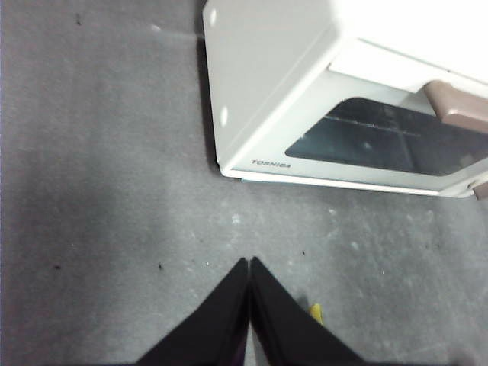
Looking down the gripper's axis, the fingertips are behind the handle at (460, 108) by 11.3 cm.
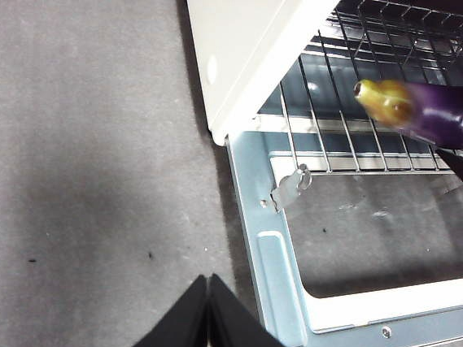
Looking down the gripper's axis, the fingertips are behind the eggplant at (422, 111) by 16.4 cm.
